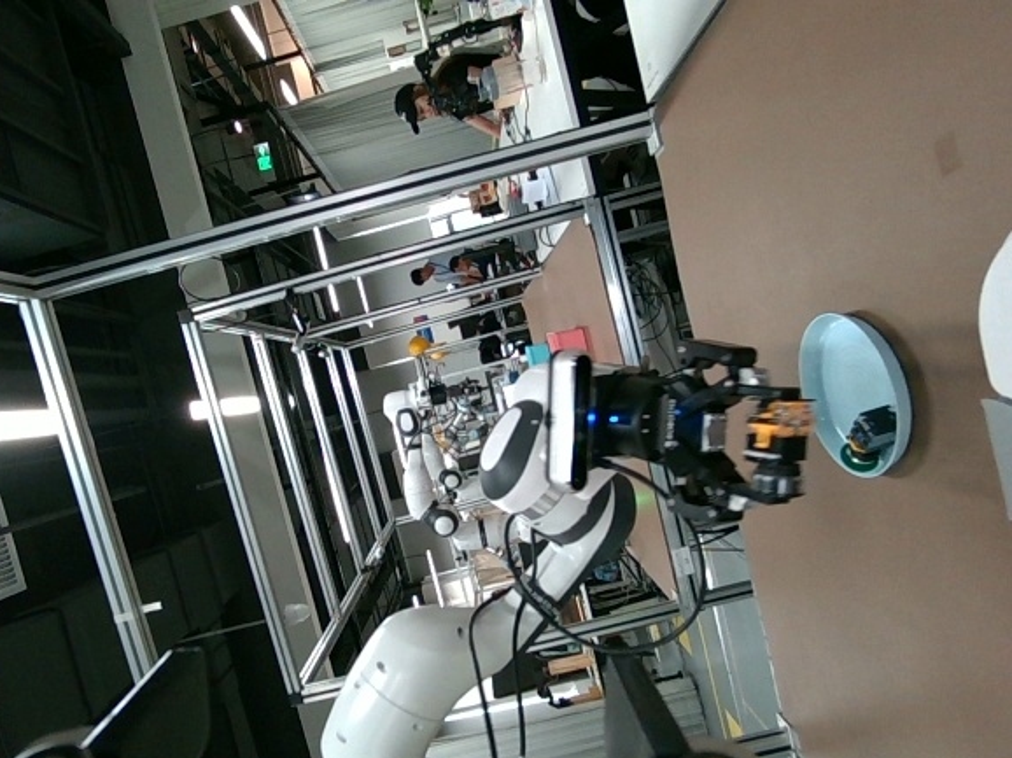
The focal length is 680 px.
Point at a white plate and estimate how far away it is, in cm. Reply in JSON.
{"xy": [850, 371], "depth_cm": 73.0}
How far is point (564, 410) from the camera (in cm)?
55.9
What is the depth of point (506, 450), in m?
0.607
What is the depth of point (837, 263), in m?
0.719
